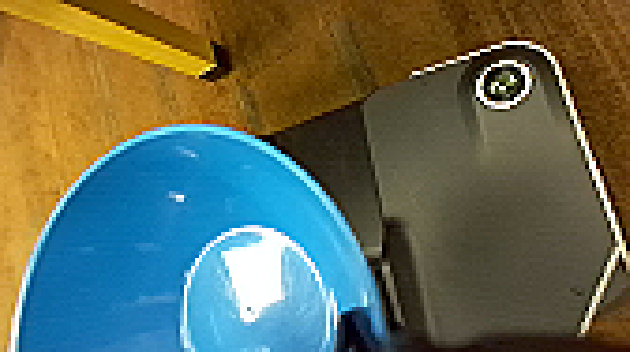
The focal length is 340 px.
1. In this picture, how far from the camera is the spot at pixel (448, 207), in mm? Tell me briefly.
The spot at pixel (448, 207) sits 406 mm from the camera.
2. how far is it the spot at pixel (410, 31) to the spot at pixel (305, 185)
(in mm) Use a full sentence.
The distance of the spot at pixel (410, 31) from the spot at pixel (305, 185) is about 679 mm.
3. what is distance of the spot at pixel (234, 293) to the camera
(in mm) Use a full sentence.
From where the picture was taken, the spot at pixel (234, 293) is about 188 mm away.
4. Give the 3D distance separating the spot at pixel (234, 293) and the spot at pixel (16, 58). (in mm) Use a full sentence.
The real-world distance between the spot at pixel (234, 293) and the spot at pixel (16, 58) is approximately 2033 mm.
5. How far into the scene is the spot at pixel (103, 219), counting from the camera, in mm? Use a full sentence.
The camera sees the spot at pixel (103, 219) at a depth of 168 mm.
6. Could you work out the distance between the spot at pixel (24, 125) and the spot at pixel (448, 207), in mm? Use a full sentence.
The real-world distance between the spot at pixel (24, 125) and the spot at pixel (448, 207) is approximately 1889 mm.
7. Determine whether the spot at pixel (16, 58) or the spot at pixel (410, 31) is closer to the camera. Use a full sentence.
The nearer to the camera, of the spot at pixel (16, 58) and the spot at pixel (410, 31), is the spot at pixel (410, 31).
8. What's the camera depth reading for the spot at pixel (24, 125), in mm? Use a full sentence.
From the lens, the spot at pixel (24, 125) is about 1544 mm away.
